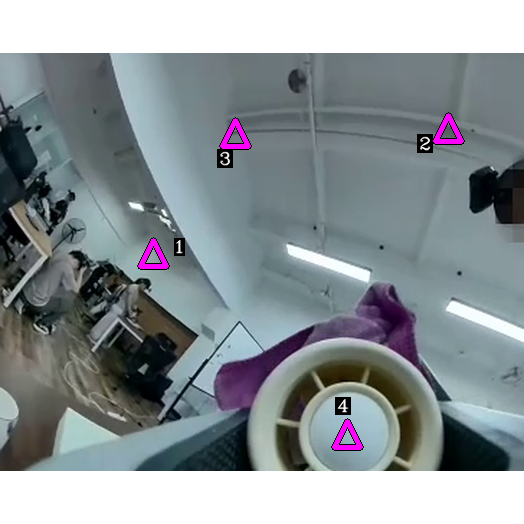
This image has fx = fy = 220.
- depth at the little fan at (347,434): 5.2 centimeters
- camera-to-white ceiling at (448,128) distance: 139.9 centimeters
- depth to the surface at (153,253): 601.9 centimeters
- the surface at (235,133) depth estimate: 314.6 centimeters
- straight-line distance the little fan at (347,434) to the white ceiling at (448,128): 247.2 centimeters
